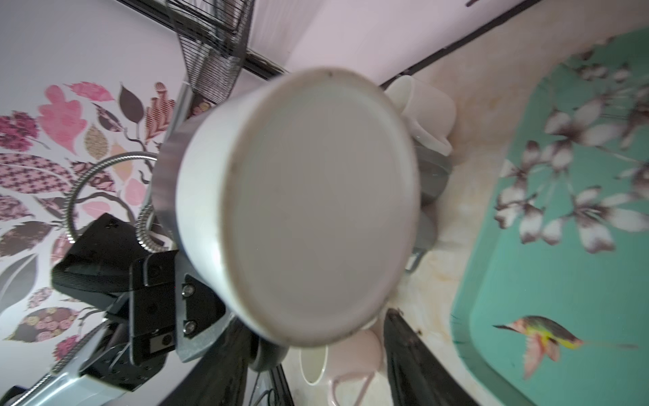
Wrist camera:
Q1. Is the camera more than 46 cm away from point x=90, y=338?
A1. No.

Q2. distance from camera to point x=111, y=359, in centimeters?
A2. About 22.4 cm.

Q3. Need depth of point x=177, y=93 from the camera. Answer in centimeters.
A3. About 62.5 cm.

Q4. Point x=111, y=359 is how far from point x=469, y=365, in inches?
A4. About 13.8 in.

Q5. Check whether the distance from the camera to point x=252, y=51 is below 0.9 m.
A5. Yes.

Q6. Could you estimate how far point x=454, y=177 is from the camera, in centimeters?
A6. About 31.5 cm.

